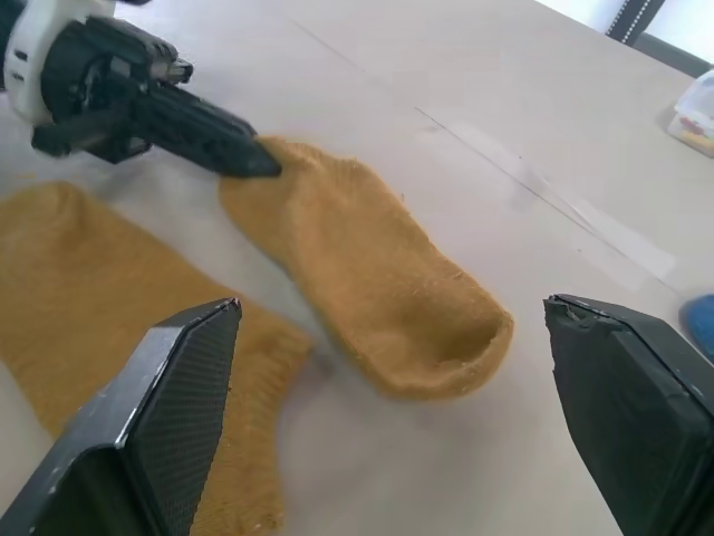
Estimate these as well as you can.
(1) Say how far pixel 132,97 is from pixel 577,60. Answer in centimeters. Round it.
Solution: Around 47 cm.
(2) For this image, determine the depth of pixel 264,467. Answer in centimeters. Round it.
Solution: 14 cm, roughly.
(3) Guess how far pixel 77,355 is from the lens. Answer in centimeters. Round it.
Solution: That's 16 cm.
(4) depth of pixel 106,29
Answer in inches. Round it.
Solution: Depth: 8 in.
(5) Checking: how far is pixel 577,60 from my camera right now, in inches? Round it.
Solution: The depth is 19 in.
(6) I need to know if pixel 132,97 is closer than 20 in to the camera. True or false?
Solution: True
